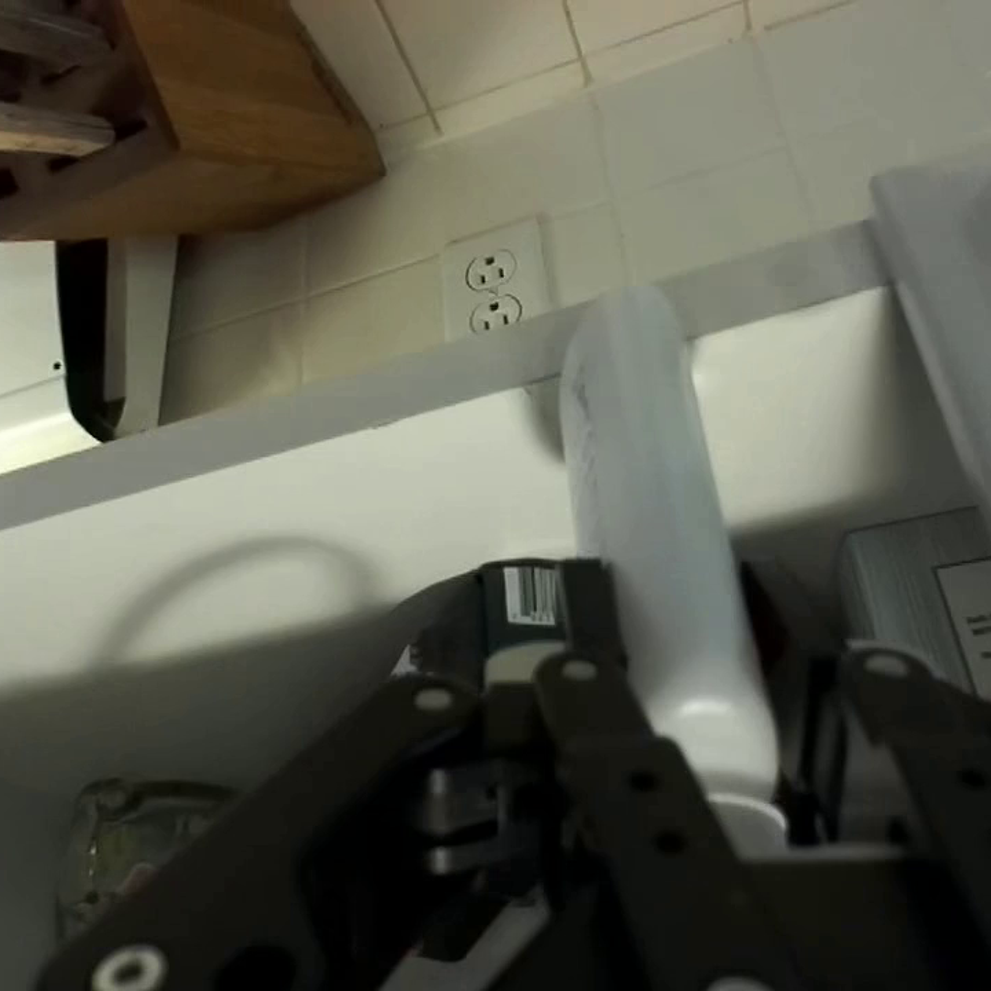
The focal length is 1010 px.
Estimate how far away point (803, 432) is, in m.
0.252
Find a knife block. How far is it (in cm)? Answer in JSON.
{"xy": [241, 146], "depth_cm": 52.1}
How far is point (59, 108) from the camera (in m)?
0.464
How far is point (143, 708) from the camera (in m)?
0.372
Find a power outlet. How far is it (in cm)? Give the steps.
Location: (492, 263)
Opposite edges: (444, 290), (547, 266)
Span in the image = √((547 - 444)² + (290 - 266)²) = 106 px
Real span ≈ 6.9 cm
Depth = focal length · real span / span in the image = 1010 · 6.9 / 106 = 65.7 cm
